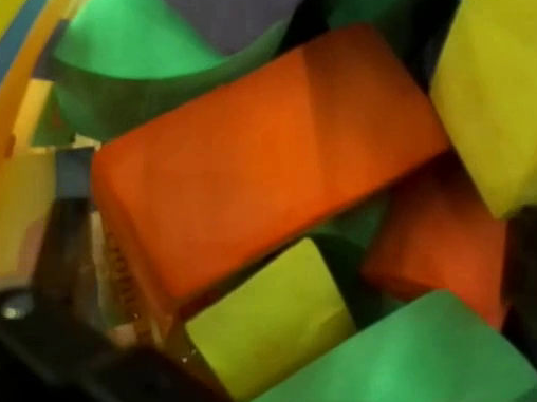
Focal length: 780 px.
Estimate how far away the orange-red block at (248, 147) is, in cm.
16.7
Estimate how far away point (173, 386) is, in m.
0.089
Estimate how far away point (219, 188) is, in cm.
16.2
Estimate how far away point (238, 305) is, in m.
0.159
